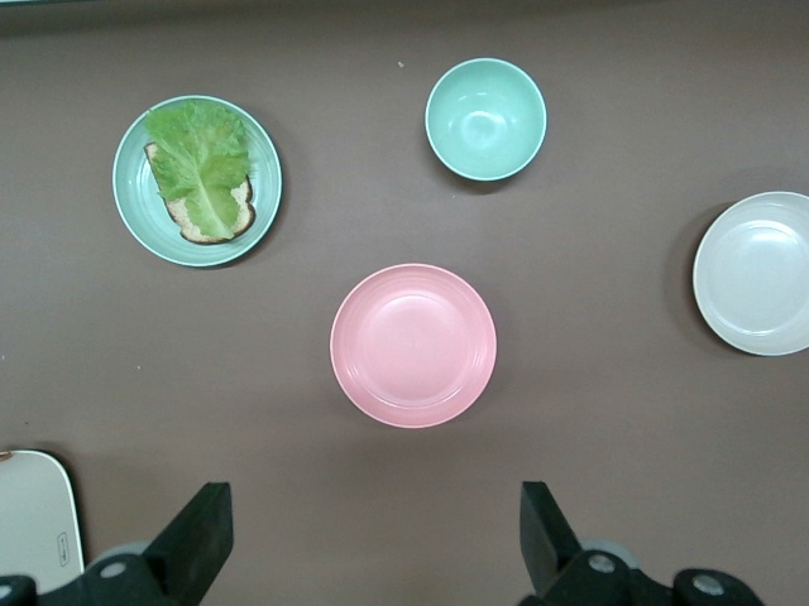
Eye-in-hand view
Query: Quick check: fingertips to the pink plate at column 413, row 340, along the approach axis, how far? Use centimetres. Format: JSON
Result: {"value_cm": 43.5}
Query: How far do I shift left or right to line up with the pink plate? Use centimetres. Format: JSON Use signs: + is left.
Result: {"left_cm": -1.6}
